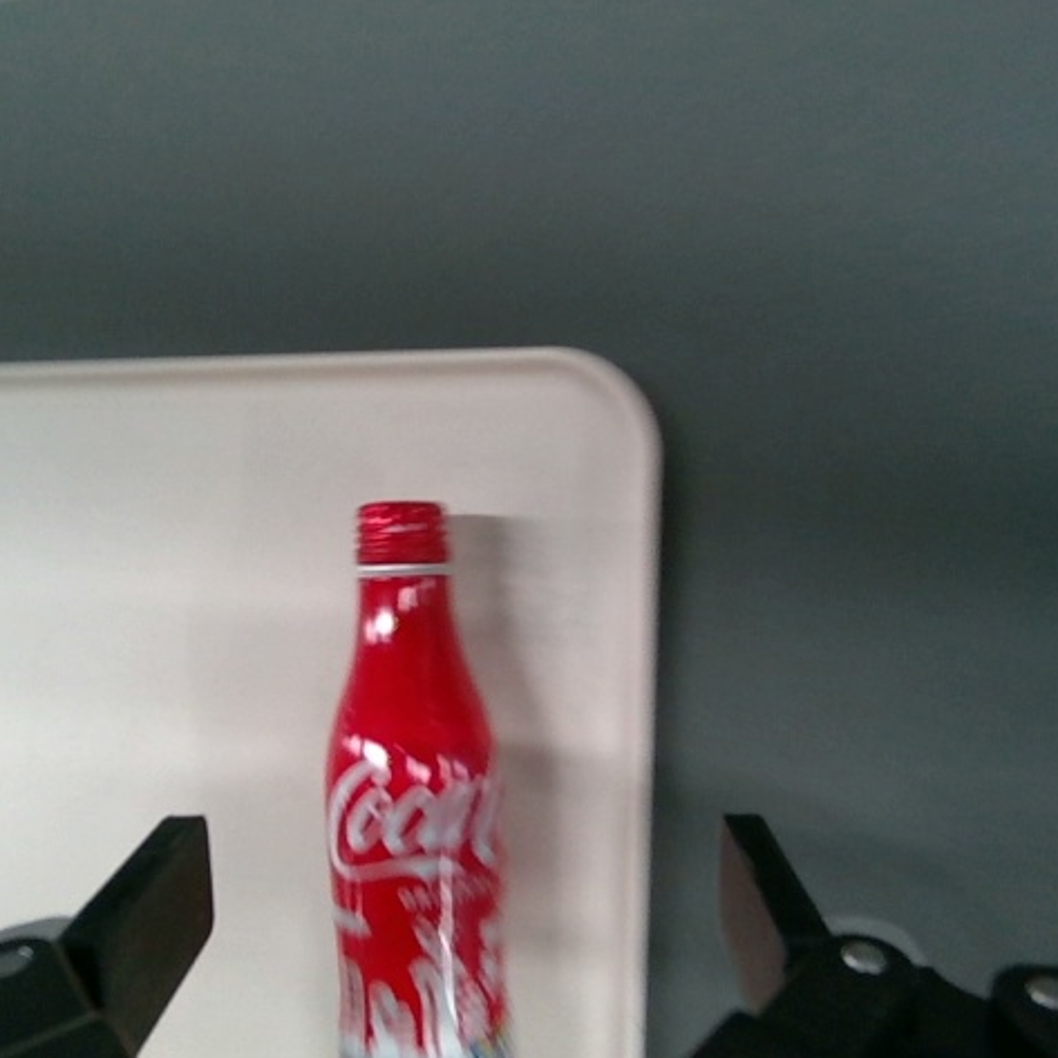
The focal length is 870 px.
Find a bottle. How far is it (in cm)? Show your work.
Position in the image: (412, 779)
Opposite edges: (328, 791), (497, 783)
Apparent span = √((497 - 328)² + (791 - 783)²) = 169 px
Actual span ≈ 5.0 cm
Depth = focal length · actual span / apparent span = 870 · 5.0 / 169 = 25.7 cm
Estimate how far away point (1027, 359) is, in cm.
26.4
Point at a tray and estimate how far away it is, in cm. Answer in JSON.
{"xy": [68, 584], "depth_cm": 33.4}
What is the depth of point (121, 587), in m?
0.328
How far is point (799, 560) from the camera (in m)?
0.277
